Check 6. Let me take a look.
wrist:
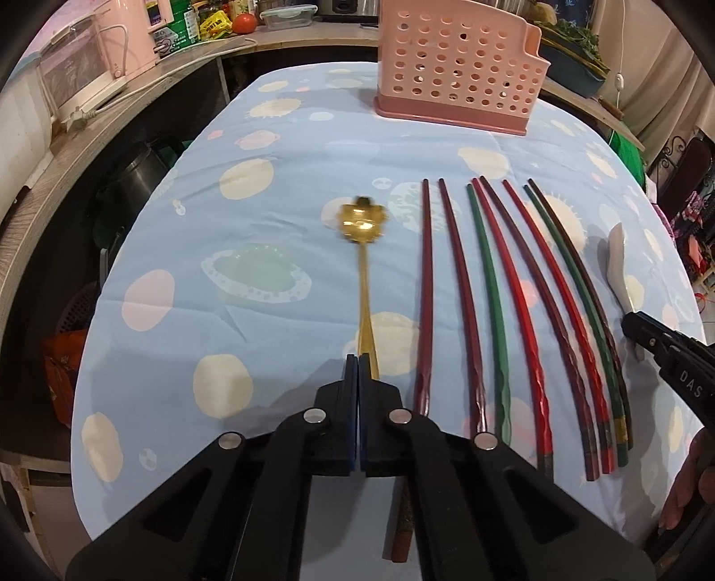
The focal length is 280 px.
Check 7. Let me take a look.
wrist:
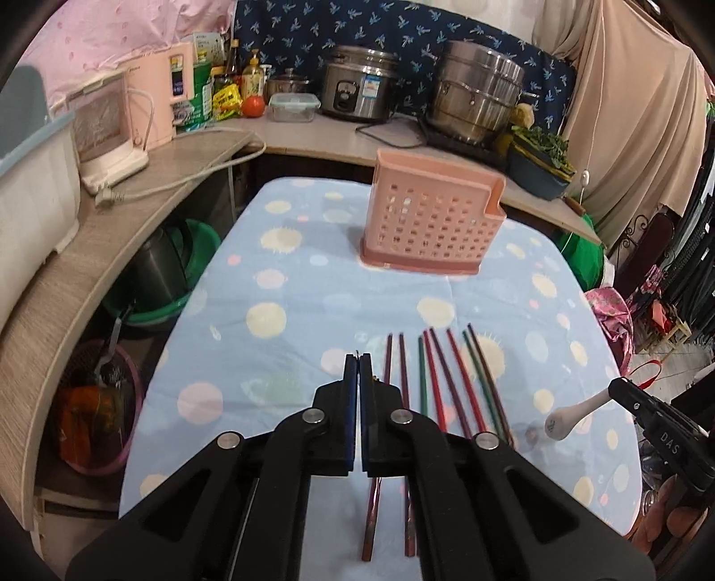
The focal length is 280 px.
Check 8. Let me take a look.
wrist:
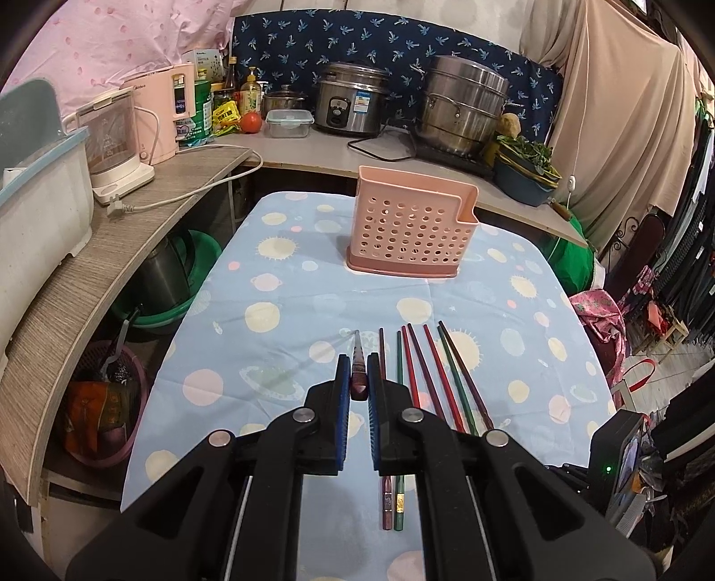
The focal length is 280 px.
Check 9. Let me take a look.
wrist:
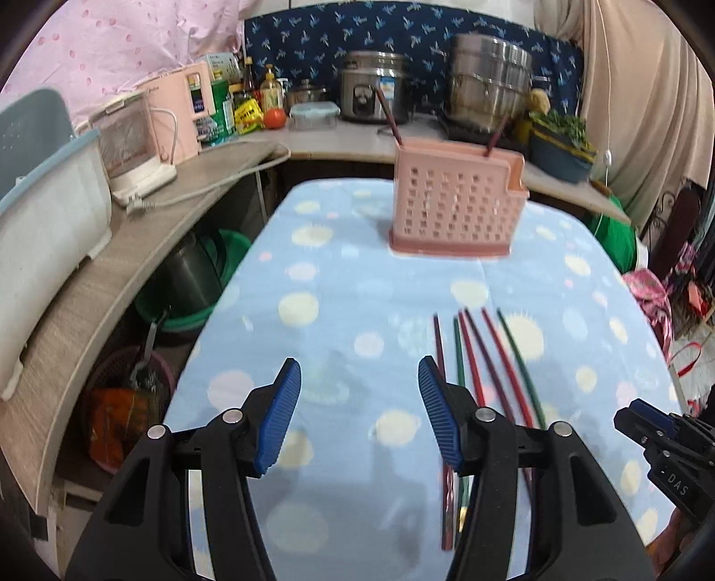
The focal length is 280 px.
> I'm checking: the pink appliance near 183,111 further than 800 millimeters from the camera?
No
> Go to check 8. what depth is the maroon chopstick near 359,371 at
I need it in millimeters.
123 millimeters from the camera.
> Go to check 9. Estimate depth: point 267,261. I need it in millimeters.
Approximately 360 millimeters.
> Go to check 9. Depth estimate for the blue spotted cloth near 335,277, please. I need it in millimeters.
It's about 338 millimeters away.
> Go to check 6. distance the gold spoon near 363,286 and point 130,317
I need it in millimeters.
approx 155 millimeters
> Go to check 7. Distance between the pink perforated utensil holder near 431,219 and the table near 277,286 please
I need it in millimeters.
That's roughly 206 millimeters.
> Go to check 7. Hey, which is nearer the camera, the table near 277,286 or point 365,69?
The table near 277,286, it seems.
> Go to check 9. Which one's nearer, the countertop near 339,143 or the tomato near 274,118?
I'd say the countertop.
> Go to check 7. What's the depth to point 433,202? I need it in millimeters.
Roughly 304 millimeters from the viewpoint.
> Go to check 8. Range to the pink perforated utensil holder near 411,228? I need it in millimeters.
Maybe 370 millimeters.
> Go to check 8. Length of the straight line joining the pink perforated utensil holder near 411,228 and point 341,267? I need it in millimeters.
Estimated: 123 millimeters.
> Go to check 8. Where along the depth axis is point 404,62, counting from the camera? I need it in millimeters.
809 millimeters or so.
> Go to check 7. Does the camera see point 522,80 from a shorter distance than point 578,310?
No
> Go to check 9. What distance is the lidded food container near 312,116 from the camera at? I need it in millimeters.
Somewhere near 681 millimeters.
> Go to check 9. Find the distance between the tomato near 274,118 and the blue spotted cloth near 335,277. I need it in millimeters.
Estimated: 702 millimeters.
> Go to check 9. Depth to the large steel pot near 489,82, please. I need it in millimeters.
533 millimeters, roughly.
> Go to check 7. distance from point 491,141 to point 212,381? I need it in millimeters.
I'd say 927 millimeters.
